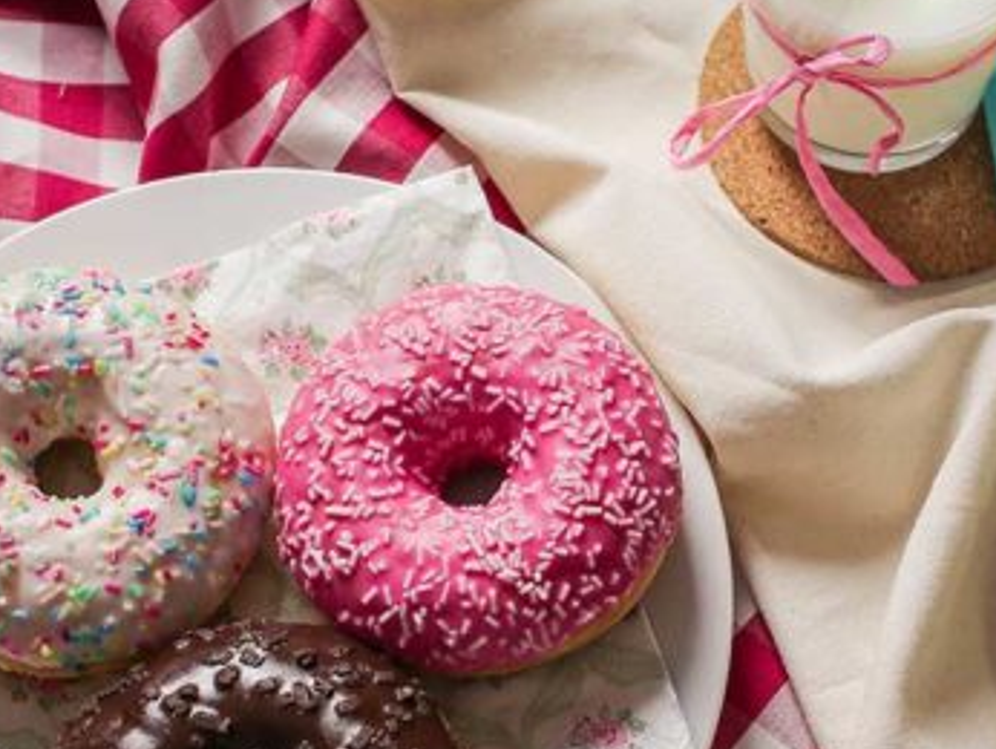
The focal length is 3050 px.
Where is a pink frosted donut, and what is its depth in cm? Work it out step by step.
Pixel: (459, 430)
Endpoints: (280, 514), (675, 445)
Apparent span = √((675 - 280)² + (514 - 445)²) = 401 px
Real span ≈ 8.4 cm
Distance = focal length · real span / apparent span = 3050 · 8.4 / 401 = 63.9 cm
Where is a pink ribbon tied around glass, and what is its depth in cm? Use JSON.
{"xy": [804, 87], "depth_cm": 68.1}
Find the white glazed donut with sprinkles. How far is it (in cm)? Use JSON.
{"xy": [105, 488], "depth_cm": 65.2}
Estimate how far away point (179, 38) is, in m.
0.720
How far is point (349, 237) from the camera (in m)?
0.686
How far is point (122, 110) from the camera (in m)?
0.747
